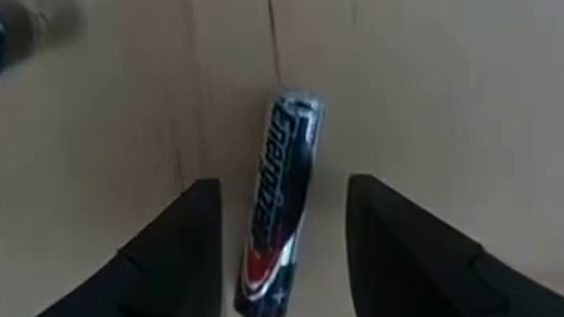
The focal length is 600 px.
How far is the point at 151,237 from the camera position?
8.0 centimetres

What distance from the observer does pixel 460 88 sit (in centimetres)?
11.3

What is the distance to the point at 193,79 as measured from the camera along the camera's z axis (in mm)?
105

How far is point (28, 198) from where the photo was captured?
0.348 ft

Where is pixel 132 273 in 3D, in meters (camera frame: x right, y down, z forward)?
(-0.017, 0.013, 0.069)

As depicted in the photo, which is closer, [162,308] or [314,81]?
[162,308]

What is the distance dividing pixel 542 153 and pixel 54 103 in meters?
0.092

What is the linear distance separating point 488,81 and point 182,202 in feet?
0.201

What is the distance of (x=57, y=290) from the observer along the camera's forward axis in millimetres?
112

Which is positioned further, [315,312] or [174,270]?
[315,312]

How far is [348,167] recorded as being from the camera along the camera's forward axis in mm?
114

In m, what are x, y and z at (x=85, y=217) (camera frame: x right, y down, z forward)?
(-0.037, 0.011, 0.109)

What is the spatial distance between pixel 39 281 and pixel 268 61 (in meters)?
0.060

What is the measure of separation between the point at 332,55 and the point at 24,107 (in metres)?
0.056

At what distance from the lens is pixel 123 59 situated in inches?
4.01

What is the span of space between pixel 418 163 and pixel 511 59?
26mm

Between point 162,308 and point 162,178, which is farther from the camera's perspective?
point 162,178

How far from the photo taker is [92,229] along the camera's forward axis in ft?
0.360

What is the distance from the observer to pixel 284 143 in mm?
104

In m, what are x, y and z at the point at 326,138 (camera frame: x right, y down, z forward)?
(0.008, -0.004, 0.112)
